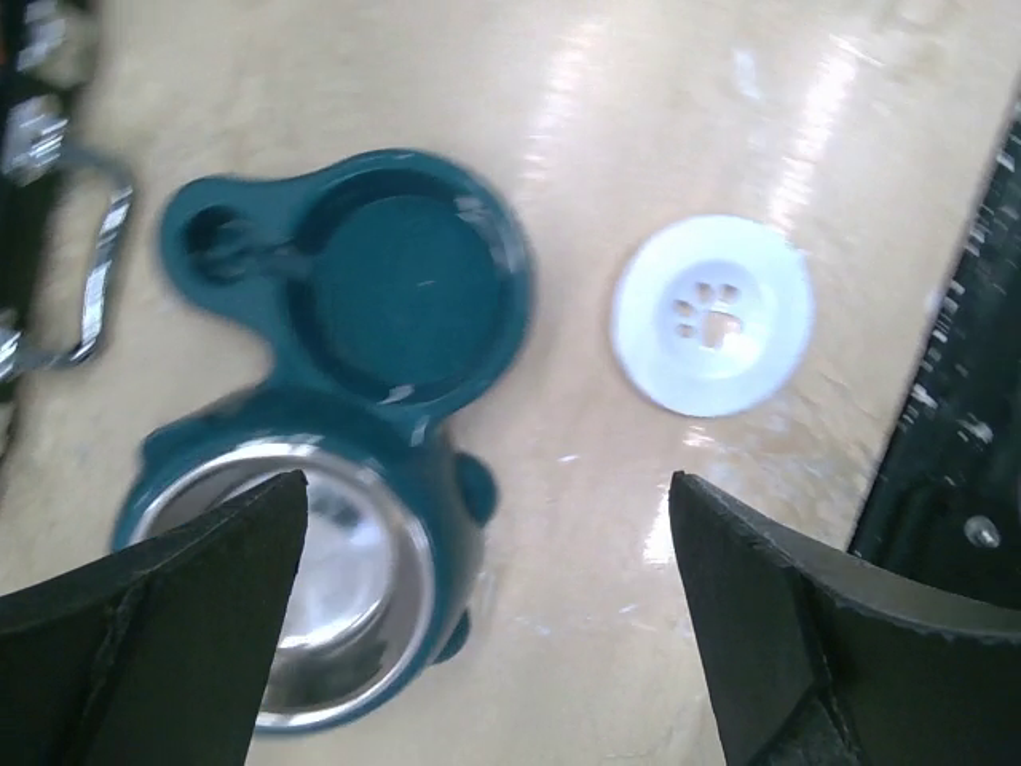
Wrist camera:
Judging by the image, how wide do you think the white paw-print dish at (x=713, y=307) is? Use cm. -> 9.2 centimetres wide.
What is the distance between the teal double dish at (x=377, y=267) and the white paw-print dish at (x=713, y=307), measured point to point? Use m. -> About 0.156 metres, straight-line.
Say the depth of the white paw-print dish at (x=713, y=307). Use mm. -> Depth: 287 millimetres.
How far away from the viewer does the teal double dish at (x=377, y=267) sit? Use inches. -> Looks like 11.2 inches.
